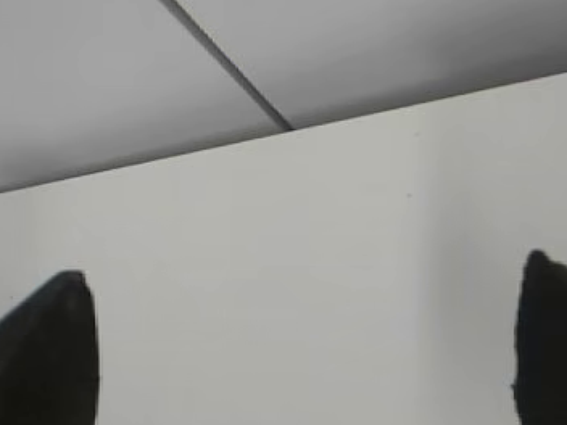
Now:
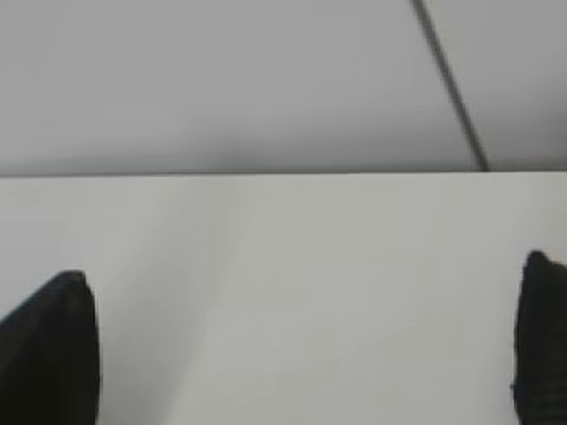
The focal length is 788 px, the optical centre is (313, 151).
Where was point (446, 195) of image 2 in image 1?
[246, 164]
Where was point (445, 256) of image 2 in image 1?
[253, 228]
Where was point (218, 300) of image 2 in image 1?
hidden
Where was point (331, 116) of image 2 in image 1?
[117, 106]
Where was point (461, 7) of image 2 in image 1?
out of view
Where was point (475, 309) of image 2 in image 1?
[288, 276]
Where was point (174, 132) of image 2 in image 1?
out of view
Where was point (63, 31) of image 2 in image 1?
out of view
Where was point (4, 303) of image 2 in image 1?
out of view
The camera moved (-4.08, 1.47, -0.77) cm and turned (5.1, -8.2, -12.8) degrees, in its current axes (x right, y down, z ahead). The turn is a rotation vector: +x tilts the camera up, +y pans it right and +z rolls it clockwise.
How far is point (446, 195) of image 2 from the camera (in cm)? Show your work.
Match in image 1: (246, 164)
Lens distortion: small
Without the rotation = (246, 164) rotated by (-5.1, 8.2, 12.8) degrees = (349, 231)
Shift in x = 349 − 446 = -97 px
Pixels from centre = 349 − 313 = 36 px
Depth = (focal length × move right − pixels from centre × move ahead) / shift = (788 × (-4.08) − 36 × (-0.77)) / (-97) = (-3215.04 − (-27.72)) / (-97) = -3187.32 / (-97) = 32.9 cm
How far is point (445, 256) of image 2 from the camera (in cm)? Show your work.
Match in image 1: (253, 228)
Lens distortion: small
Without the rotation = (253, 228) rotated by (-5.1, 8.2, 12.8) degrees = (341, 296)
Shift in x = 341 − 445 = -104 px
Pixels from centre = 341 − 313 = 28 px
Depth = (focal length × move right − pixels from centre × move ahead) / shift = (788 × (-4.08) − 28 × (-0.77)) / (-104) = (-3215.04 − (-21.56)) / (-104) = -3193.48 / (-104) = 30.7 cm
